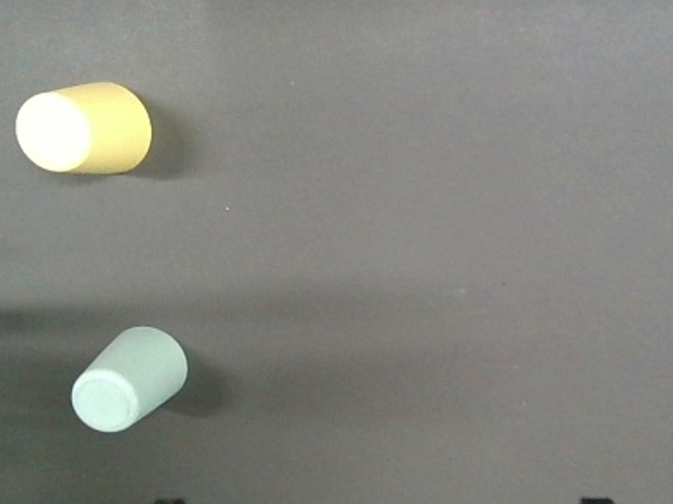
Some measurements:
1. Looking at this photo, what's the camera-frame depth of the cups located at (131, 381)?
~0.542 meters
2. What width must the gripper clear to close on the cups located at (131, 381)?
~0.066 meters
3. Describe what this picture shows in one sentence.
A yellow cup and a pale green cup stand upside down on a plain dark grey surface, seen from above.
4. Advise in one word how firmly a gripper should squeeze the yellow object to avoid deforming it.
Gently
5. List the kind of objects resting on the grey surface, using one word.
Cups
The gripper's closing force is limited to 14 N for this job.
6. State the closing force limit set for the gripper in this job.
14 N
